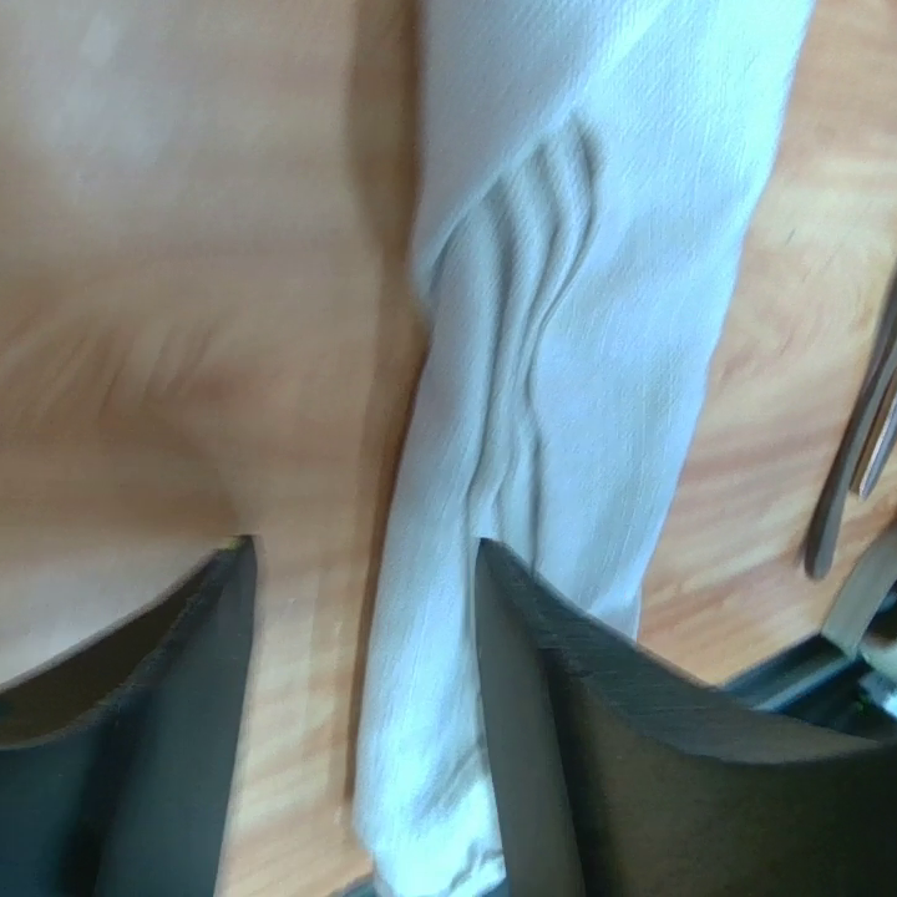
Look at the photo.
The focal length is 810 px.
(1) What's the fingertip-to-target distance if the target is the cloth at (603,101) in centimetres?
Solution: 9.0
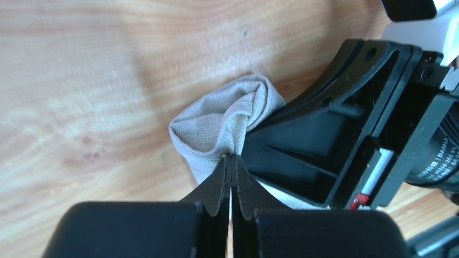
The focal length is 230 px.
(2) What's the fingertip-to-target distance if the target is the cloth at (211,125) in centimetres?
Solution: 2.6
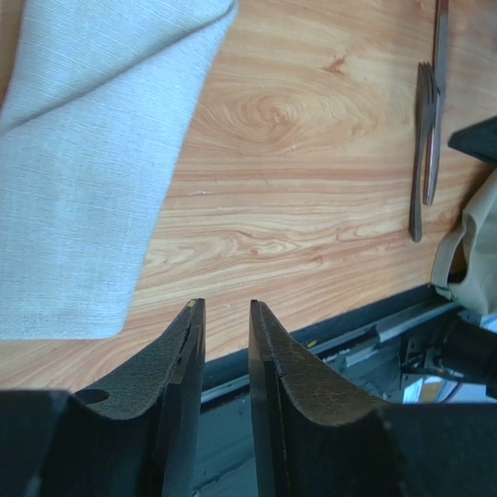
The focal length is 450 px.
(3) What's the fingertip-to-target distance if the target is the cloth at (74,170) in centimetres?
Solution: 10.0
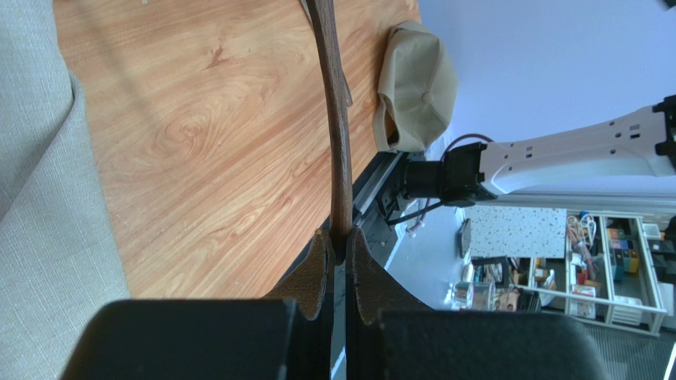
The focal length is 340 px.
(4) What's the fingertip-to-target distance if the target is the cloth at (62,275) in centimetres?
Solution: 14.2
